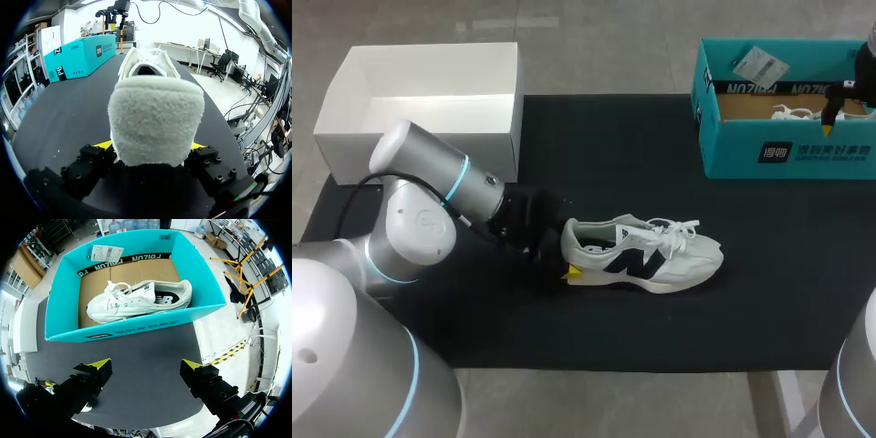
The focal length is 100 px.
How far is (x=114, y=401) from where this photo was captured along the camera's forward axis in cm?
24.7

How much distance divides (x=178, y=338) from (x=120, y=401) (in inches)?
11.35

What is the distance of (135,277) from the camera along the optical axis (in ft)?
1.030

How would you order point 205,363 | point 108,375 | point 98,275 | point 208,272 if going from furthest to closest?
point 205,363 > point 98,275 > point 208,272 > point 108,375

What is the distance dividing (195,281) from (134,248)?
23.2 cm

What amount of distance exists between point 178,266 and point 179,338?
25.6cm

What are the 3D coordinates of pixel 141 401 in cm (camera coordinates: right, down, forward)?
(-1.7, 25.1, 25.0)

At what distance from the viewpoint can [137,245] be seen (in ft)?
0.801

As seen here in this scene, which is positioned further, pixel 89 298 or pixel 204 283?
pixel 89 298

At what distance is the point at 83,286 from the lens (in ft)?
0.997

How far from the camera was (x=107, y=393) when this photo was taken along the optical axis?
0.826 feet

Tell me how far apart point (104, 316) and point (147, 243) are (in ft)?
0.918

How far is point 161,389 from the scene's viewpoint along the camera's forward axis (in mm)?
259

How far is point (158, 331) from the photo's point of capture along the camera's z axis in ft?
0.947

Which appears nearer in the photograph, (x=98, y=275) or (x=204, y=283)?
(x=204, y=283)

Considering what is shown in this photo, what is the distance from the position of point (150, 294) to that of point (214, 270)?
194.1cm

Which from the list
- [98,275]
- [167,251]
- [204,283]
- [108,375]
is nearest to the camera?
[108,375]

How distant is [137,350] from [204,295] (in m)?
0.241

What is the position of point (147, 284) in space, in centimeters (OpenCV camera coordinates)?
(0.2, -9.2, 19.8)

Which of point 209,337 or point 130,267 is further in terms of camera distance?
point 209,337

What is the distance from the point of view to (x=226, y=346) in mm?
1035

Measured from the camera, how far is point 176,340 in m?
0.285

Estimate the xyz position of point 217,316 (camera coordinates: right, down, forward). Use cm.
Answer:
(101.9, -14.7, 110.5)
